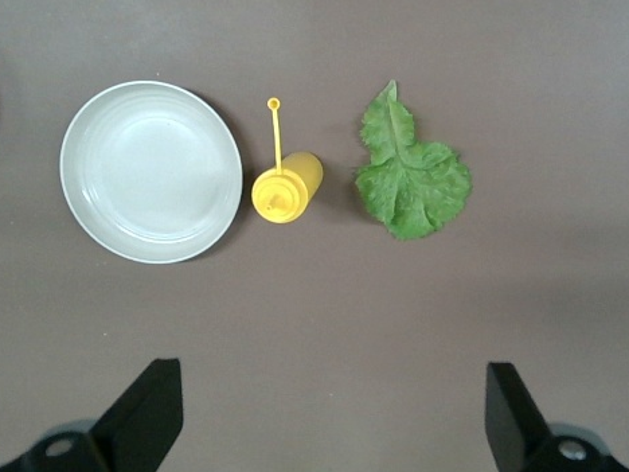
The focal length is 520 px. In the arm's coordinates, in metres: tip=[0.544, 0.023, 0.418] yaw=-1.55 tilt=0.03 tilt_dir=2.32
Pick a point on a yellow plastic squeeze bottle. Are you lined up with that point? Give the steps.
Yellow plastic squeeze bottle: at (284, 190)
Going straight down, the gripper lands at: (367, 190)
Offset right in the picture: about -0.065 m
Offset up in the picture: about 0.020 m
Picture right, in the arm's axes = (cos(yaw), sin(yaw)) = (cos(-1.55), sin(-1.55)) = (0.021, -1.000)
Picture up, in the arm's axes = (-sin(yaw), cos(yaw)) = (1.000, 0.021)
Move = offset right * picture right + offset up * picture up = -0.065 * (0.021, -1.000) + 0.020 * (1.000, 0.021) = (0.019, 0.065) m
Goal = tip + move = (0.544, 0.023) + (0.019, 0.065) = (0.563, 0.088) m
Length of the move = sqrt(0.019^2 + 0.065^2) = 0.068 m
Lined up (within 0.02 m)? 0.068 >= 0.02, so no
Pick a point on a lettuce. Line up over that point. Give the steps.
Lettuce: at (415, 183)
Going straight down, the gripper lands at: (367, 190)
Offset right in the picture: about 0.052 m
Offset up in the picture: about 0.006 m
Picture right, in the arm's axes = (cos(yaw), sin(yaw)) = (cos(-1.55), sin(-1.55)) = (0.021, -1.000)
Picture up, in the arm's axes = (-sin(yaw), cos(yaw)) = (1.000, 0.021)
Move = offset right * picture right + offset up * picture up = 0.052 * (0.021, -1.000) + 0.006 * (1.000, 0.021) = (0.007, -0.052) m
Goal = tip + move = (0.544, 0.023) + (0.007, -0.052) = (0.551, -0.029) m
Length of the move = sqrt(0.007^2 + (-0.052)^2) = 0.052 m
Already lined up (within 0.02 m)? 0.052 >= 0.02, so no
